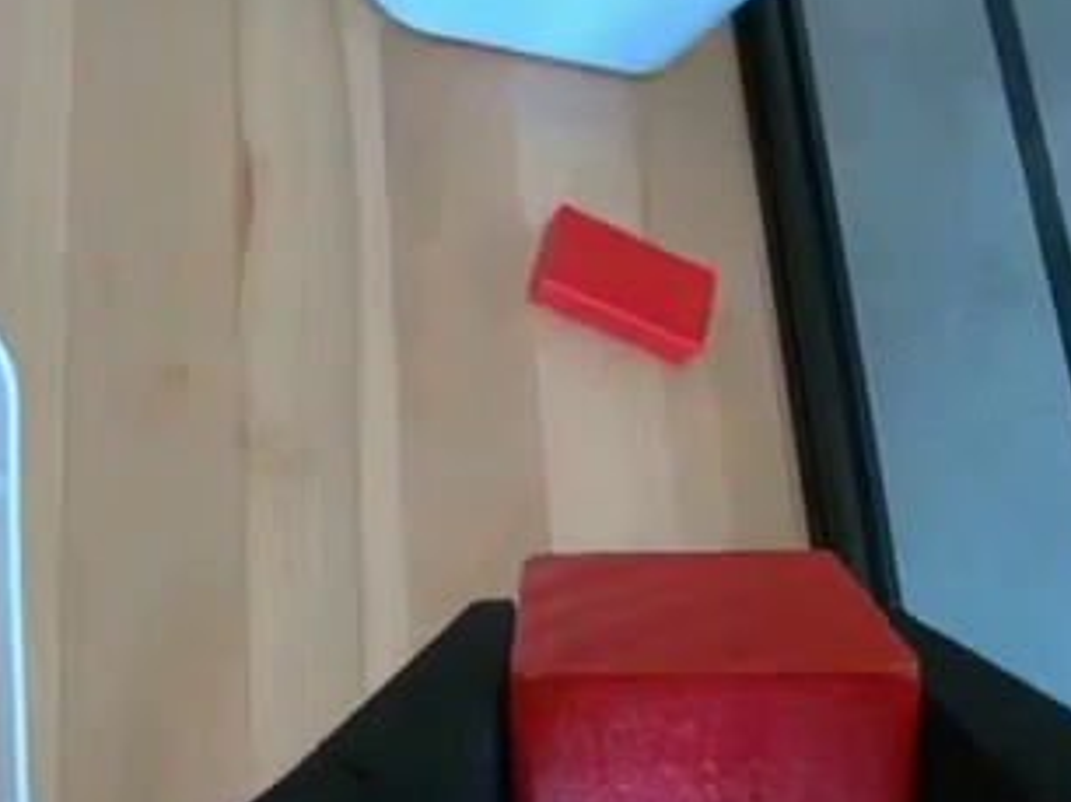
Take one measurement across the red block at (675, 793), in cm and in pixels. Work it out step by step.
Physical size ~ 3.0 cm
Opposite edges: (512, 793), (915, 793)
Apparent size = 915 - 512 = 403 px
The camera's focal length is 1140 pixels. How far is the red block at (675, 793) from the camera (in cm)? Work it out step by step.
Distance = focal length * physical size / apparent size = 1140 * 3.0 / 403 = 8.5 cm
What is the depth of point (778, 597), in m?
0.099
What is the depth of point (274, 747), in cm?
30.4
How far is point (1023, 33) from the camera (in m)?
1.888
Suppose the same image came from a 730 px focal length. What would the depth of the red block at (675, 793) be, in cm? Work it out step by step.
Distance = focal length * physical size / apparent size = 730 * 3.0 / 403 = 5.4 cm
